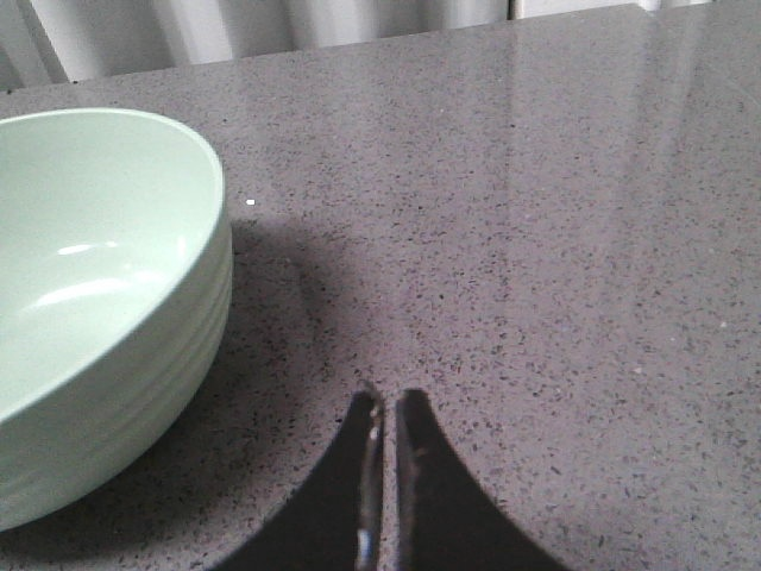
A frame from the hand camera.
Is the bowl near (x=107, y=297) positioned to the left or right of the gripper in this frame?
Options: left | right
left
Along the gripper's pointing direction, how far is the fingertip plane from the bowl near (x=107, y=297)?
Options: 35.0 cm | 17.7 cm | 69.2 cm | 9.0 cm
17.7 cm
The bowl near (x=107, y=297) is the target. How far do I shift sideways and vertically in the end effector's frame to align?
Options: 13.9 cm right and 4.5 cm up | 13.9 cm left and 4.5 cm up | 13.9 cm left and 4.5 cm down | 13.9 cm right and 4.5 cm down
13.9 cm left and 4.5 cm down
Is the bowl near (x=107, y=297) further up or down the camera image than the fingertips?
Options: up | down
up
